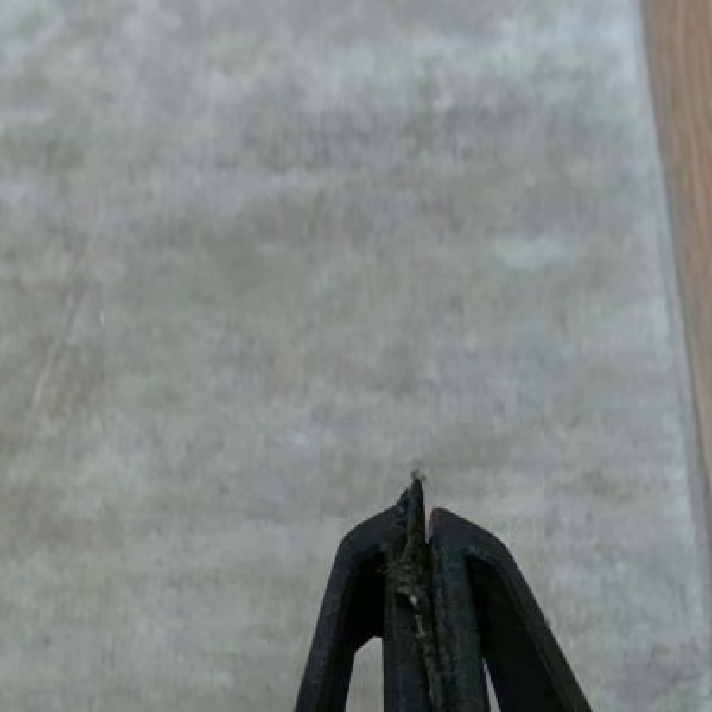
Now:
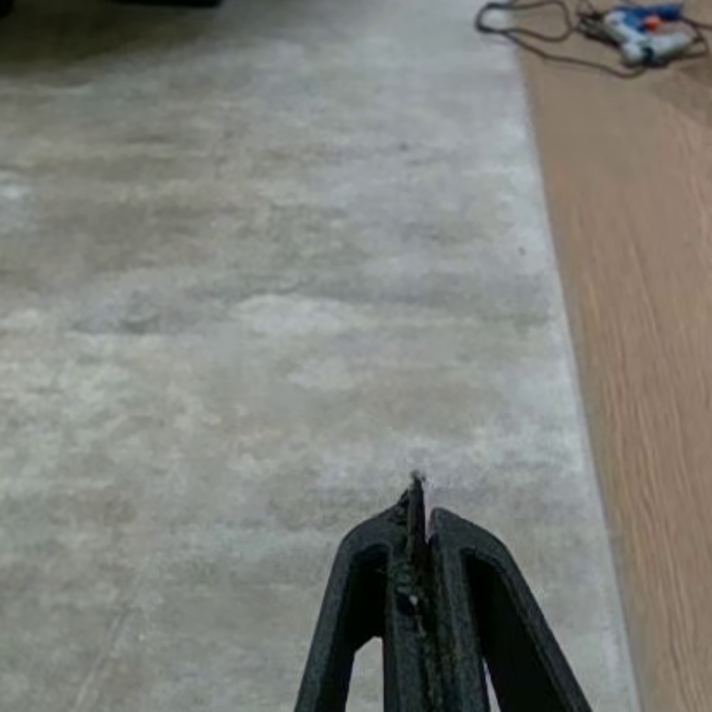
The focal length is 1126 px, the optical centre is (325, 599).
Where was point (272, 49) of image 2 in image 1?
out of view
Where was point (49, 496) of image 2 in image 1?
out of view
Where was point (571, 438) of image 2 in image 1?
[621, 32]
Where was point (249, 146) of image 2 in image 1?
out of view
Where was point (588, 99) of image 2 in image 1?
out of view
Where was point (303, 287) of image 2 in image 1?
out of view
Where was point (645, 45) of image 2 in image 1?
out of view
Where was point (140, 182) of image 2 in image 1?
out of view
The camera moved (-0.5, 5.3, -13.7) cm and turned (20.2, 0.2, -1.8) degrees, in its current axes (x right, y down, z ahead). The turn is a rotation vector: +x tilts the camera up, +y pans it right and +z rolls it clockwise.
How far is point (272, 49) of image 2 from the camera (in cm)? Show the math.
In image 1: out of view, so can't triangulate
Estimated depth: about 175.4 cm
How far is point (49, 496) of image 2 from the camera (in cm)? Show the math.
In image 1: out of view, so can't triangulate
Estimated depth: about 111.0 cm
